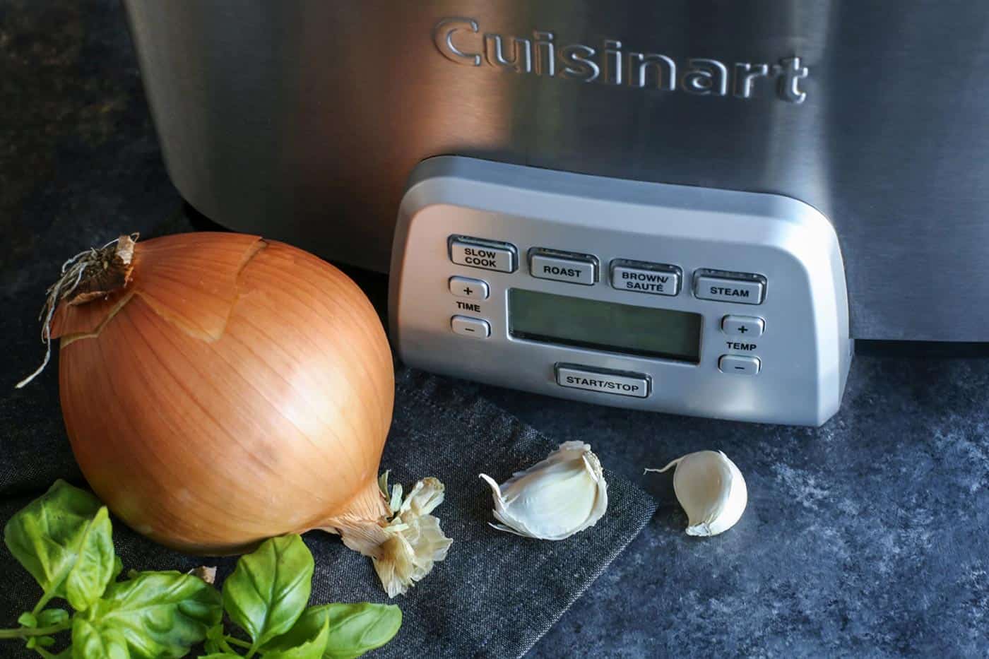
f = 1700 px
The physical width of the yellow onion comes out to 89 millimetres.
The length of the silver control panel housing is about 131 millimetres.
To fit around the unpeeled garlic clove at (552, 495), the fingers should spread 24 millimetres.
